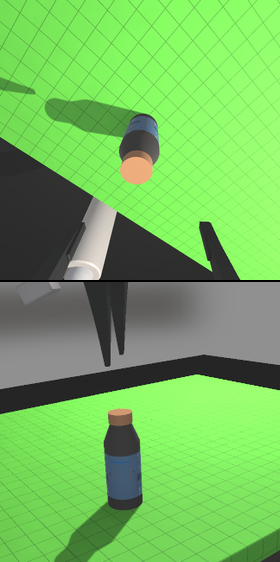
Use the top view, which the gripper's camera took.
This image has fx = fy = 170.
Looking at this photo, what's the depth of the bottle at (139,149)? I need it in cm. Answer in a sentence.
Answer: The camera is separated from the bottle at (139,149) by 16.9 centimetres.
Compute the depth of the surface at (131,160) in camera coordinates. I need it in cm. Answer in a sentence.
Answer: Measured from the camera, the surface at (131,160) is 15.5 centimetres away.
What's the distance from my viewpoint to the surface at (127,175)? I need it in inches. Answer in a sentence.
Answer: The surface at (127,175) has a depth from the camera of 6.4 inches.
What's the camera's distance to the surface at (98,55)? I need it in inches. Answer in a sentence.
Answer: In camera coordinates, the surface at (98,55) has a depth of 9.3 inches.
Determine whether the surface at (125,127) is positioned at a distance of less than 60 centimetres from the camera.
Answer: Yes
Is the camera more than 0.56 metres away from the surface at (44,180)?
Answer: Yes
